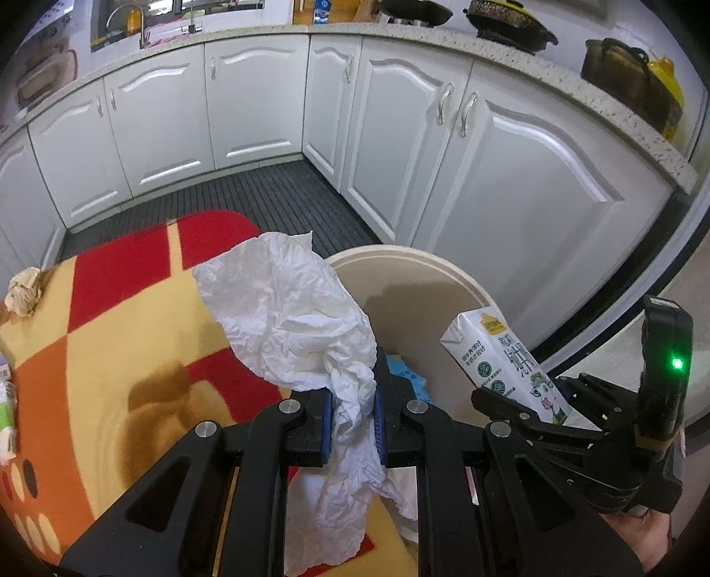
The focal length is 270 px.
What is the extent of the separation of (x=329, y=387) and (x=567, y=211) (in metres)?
0.487

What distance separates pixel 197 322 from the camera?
6.86 inches

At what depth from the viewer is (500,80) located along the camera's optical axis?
1.115 ft

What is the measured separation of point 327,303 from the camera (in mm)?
103

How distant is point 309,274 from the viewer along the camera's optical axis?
0.345ft

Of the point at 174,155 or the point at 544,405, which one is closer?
the point at 544,405

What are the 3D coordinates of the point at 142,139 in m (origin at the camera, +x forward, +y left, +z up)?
(0.797, 0.919, 0.663)

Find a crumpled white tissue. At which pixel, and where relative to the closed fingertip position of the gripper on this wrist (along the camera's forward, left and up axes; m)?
(293, 311), offset (-0.028, 0.022, 0.027)

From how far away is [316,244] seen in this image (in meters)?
0.962

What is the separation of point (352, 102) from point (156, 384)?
96.1cm

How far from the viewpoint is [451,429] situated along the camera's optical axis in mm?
67

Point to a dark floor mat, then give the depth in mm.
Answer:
(275, 200), 1104 mm

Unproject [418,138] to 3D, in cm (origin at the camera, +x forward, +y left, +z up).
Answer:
(60.3, -17.0, 38.4)

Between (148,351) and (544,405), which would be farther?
(148,351)

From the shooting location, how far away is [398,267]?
1.167ft

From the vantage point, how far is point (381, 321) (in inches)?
17.00

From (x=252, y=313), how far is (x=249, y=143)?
1.337 metres

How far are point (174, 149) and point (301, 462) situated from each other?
4.480ft

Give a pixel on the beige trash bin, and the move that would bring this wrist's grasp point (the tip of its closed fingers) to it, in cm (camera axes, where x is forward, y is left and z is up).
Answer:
(400, 260), offset (21.7, -6.3, 7.3)

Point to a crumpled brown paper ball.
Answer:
[25, 291]

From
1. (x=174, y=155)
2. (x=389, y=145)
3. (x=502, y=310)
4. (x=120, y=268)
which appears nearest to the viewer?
(x=120, y=268)

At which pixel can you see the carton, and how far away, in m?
[502, 360], 0.158 m
